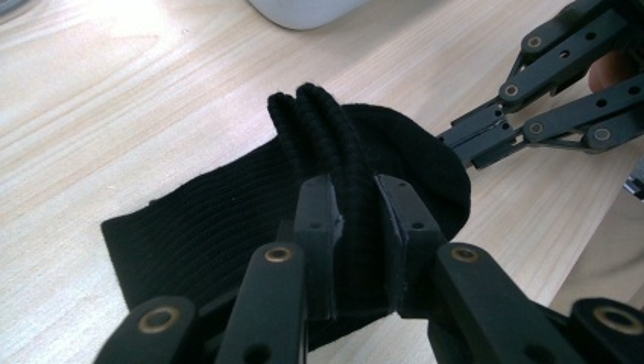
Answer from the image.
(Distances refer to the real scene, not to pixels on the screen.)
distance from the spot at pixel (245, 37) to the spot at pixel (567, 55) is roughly 154 mm
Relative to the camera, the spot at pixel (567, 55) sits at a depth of 132 mm.
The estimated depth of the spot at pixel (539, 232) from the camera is 179 mm.
